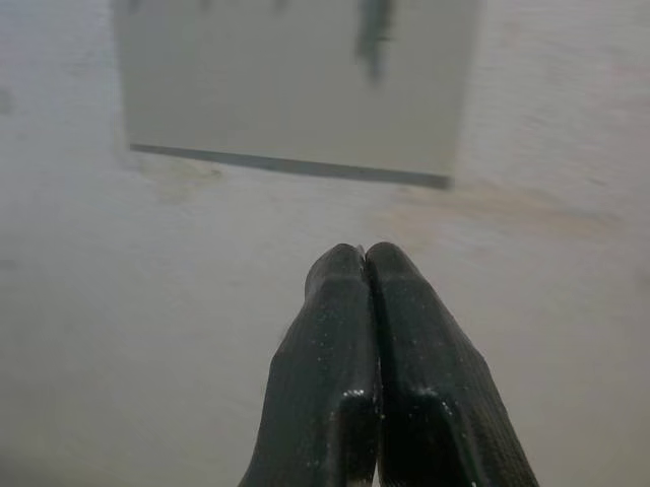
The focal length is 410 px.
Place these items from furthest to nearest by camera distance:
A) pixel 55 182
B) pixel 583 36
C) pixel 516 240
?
pixel 55 182
pixel 516 240
pixel 583 36

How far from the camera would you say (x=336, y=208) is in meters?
0.36

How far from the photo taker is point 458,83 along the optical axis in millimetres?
300

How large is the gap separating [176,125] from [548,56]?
301mm

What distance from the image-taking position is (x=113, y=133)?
1.299 ft

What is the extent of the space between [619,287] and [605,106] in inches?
5.50

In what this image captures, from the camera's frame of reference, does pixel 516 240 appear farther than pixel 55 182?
No

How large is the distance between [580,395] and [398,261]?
372 mm

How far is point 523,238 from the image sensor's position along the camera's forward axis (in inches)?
12.93

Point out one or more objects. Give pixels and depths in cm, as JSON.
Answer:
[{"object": "key", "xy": [374, 36], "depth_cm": 30.1}]

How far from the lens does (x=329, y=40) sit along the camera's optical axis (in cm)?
31.1

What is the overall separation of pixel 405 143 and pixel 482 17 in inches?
3.85

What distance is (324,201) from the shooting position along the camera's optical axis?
360 mm

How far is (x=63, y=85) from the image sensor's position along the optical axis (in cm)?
39.4

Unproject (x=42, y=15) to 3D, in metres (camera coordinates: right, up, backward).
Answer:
(-0.253, 0.199, -0.374)

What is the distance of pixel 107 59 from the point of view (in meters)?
0.37

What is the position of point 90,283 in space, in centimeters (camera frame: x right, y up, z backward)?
(-26.7, -5.2, -47.3)

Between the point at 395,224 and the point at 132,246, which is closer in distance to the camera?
the point at 395,224
